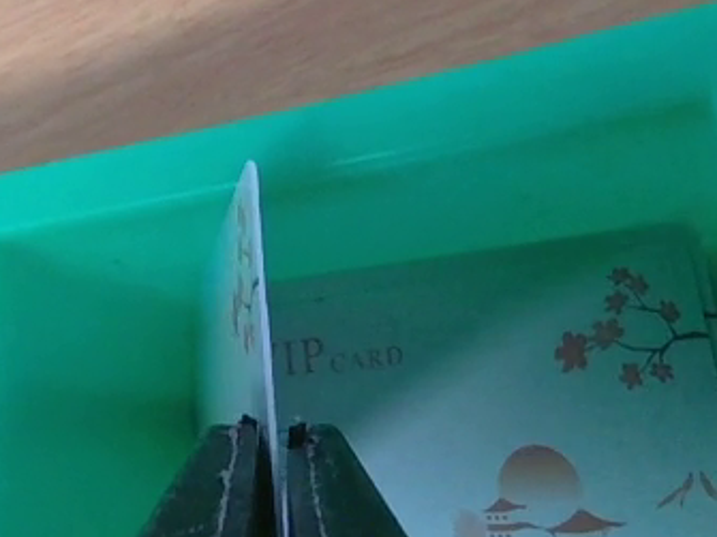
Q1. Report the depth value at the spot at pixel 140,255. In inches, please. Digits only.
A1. 5.2

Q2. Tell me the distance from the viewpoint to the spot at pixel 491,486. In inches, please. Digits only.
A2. 5.6

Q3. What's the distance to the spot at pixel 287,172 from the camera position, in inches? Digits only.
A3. 4.2

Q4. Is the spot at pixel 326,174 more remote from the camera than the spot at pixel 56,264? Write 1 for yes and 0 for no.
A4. 0

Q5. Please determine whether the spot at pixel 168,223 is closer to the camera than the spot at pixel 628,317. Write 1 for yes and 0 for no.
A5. 1

